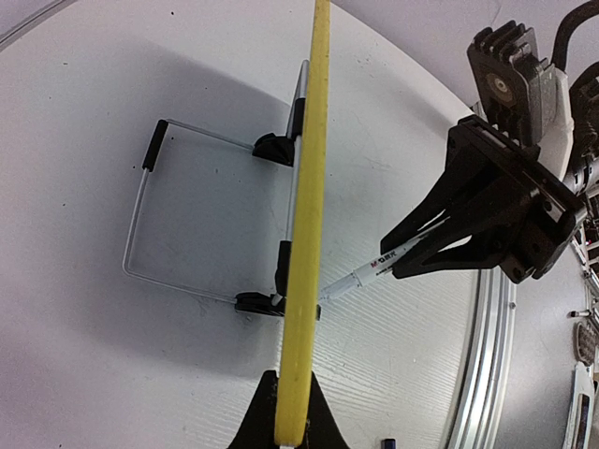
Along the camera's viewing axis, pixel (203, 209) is 28.1 centimetres out.
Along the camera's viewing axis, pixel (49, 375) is 17.5 centimetres out.
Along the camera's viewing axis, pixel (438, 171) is 45.1 centimetres out.
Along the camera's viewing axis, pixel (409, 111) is 48.2 centimetres out.
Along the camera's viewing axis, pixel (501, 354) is 35.4 centimetres out.
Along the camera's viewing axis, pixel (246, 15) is 42.0 centimetres out.
